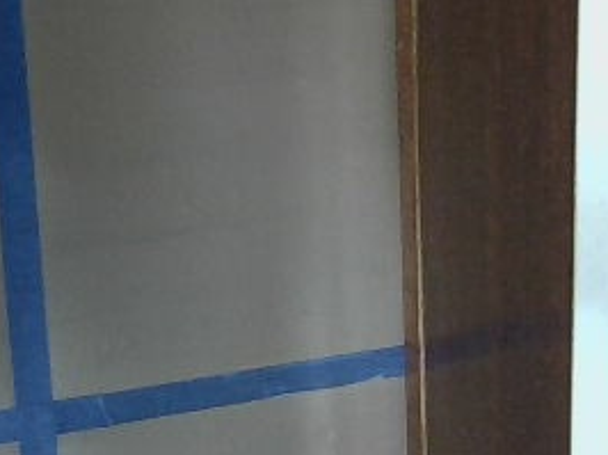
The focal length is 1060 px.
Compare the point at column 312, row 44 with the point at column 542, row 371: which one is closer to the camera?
The point at column 542, row 371 is closest.
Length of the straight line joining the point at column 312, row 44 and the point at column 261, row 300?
approx 0.075 m
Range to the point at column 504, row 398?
Estimated at 0.271 m.
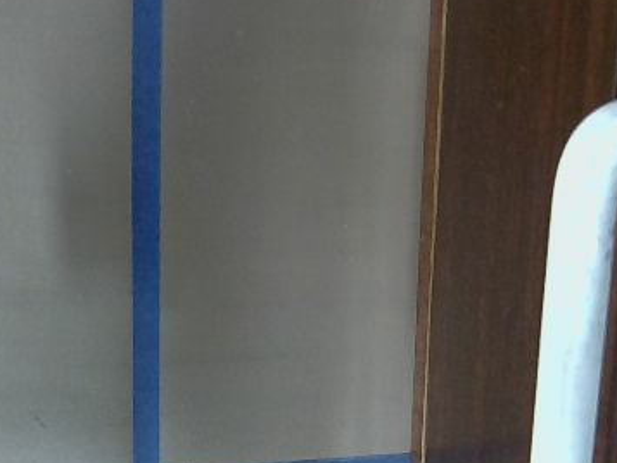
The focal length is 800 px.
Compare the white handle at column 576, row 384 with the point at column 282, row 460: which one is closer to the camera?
The white handle at column 576, row 384 is closest.
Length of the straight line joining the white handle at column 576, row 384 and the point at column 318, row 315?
approx 0.160 m
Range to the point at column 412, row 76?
Estimated at 0.309 m.
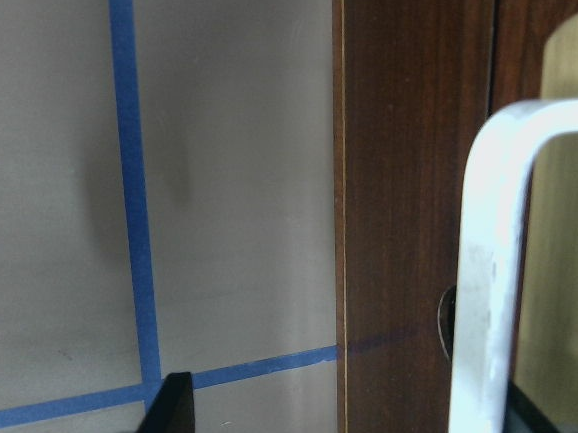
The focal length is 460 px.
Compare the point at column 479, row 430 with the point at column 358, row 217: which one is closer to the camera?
The point at column 479, row 430 is closest.
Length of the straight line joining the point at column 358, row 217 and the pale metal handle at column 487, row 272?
approx 0.128 m
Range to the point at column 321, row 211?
Estimated at 0.264 m.
